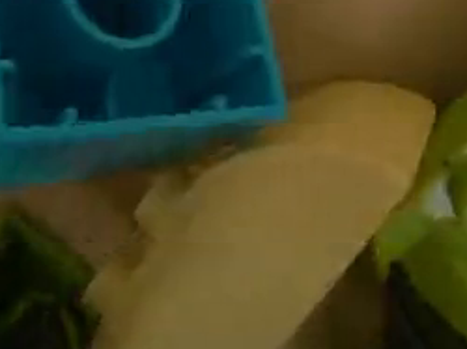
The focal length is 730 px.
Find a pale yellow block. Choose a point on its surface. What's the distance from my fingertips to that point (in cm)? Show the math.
Where the fingertips would meet: at (225, 334), depth ≈ 9.5 cm
Pale yellow block: at (249, 241), depth ≈ 8.7 cm
Forward = object depth − fingertip depth = 8.7 − 9.5 = -0.8 cm
Right of the fingertips ≈ 0.3 cm
Down from the fingertips ≈ -1.4 cm
Distance = √(forward² + right² + down²) = √((-0.8)² + 0.3² + (-1.4)²) = 1.6 cm
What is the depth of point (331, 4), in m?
0.106
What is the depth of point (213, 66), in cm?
8.5
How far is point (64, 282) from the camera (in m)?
0.118
